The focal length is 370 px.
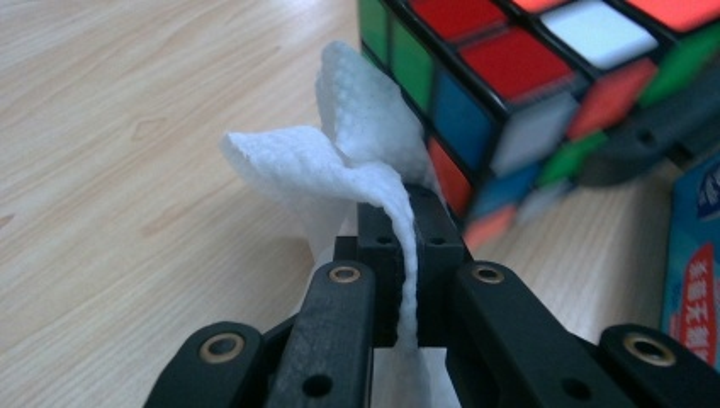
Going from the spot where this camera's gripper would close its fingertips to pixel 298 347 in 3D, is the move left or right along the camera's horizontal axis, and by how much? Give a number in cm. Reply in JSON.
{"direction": "left", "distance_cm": 1.9}

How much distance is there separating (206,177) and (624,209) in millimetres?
221

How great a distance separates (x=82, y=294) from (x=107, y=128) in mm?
98

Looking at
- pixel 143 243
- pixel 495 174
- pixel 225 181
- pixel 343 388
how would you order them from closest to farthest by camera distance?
pixel 343 388 < pixel 495 174 < pixel 143 243 < pixel 225 181

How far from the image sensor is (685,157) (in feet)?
0.292

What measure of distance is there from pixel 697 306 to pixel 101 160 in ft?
0.915

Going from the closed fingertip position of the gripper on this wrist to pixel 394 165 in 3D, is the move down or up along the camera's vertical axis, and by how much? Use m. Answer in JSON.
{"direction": "up", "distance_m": 0.017}

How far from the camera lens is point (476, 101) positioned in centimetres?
6.5

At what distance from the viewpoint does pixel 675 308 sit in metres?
0.153

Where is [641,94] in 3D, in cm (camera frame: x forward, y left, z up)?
(7.6, -5.8, 2.3)

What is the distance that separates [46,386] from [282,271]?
0.095 m

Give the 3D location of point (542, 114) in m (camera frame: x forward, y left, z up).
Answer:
(0.065, -0.032, 0.016)

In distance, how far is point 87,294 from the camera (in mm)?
155

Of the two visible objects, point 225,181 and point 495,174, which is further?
point 225,181

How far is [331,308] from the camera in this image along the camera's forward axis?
62 mm

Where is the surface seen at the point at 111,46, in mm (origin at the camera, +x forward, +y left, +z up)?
(243, 166, 105)

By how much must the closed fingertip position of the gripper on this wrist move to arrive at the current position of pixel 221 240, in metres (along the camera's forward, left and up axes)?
(0.059, 0.074, -0.009)

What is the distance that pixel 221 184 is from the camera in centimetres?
18.9

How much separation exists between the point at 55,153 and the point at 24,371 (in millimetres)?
111

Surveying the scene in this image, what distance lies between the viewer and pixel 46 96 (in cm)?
21.6

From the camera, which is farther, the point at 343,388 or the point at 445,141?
the point at 445,141

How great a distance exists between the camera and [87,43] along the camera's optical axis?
0.244m

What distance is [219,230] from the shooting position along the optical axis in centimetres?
17.5

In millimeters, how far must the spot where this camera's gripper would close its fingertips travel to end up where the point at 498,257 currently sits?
85

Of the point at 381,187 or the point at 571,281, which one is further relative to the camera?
the point at 571,281

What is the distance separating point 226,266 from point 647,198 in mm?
222

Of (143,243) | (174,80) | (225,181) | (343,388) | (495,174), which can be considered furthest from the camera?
(174,80)
